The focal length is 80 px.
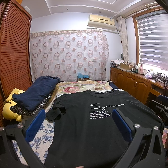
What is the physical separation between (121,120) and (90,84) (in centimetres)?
148.5

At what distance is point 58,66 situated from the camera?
6.889 feet

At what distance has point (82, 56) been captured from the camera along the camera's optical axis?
2.158 m

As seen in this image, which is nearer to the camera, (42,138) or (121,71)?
(42,138)

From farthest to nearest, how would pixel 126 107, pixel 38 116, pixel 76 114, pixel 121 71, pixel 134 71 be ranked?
pixel 121 71 > pixel 134 71 > pixel 126 107 > pixel 76 114 > pixel 38 116

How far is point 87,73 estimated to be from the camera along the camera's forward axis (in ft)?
7.604

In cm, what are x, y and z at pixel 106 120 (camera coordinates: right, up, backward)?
(9.4, -14.9, -29.0)

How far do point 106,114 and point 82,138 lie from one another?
15.9cm

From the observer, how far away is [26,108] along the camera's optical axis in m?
0.246

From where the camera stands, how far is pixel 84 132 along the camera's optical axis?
9.19 inches

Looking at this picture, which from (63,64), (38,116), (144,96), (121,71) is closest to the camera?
(38,116)

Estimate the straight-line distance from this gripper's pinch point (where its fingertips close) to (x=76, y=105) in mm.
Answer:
271

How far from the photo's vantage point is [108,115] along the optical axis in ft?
1.052

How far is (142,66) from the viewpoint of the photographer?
1.422 m

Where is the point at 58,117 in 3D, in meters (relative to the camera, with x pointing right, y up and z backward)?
(-0.106, -0.140, -0.304)

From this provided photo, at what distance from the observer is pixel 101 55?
220.9 cm

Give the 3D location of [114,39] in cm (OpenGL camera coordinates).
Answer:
(101.2, 143.9, -212.6)

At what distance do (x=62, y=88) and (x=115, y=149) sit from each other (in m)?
1.254

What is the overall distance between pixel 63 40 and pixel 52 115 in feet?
7.024

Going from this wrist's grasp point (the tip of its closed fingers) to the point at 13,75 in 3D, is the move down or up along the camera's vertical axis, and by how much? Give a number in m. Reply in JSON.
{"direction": "up", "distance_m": 0.148}

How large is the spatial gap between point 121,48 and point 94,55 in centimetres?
104.1

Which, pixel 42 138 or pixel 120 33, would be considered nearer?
pixel 42 138

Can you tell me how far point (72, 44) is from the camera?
1.991 meters

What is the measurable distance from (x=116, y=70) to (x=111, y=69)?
0.306 m

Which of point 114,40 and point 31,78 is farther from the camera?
point 114,40

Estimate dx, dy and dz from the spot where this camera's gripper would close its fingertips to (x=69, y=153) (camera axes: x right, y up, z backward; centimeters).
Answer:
(-2.6, -15.1, -2.1)

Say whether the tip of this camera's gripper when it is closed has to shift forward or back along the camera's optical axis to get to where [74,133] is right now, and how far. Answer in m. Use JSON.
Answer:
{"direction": "forward", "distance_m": 0.100}
